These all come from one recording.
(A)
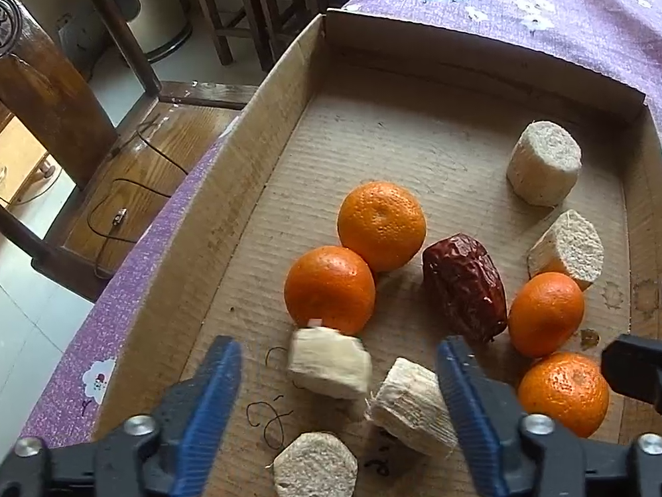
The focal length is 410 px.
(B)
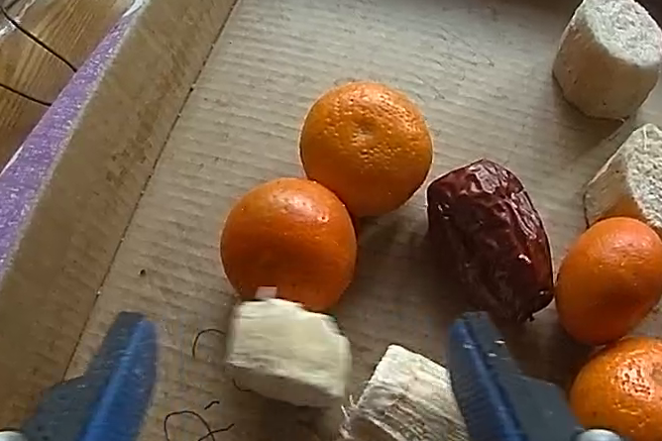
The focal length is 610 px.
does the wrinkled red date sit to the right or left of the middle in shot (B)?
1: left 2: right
2
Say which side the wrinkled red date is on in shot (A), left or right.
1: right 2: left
1
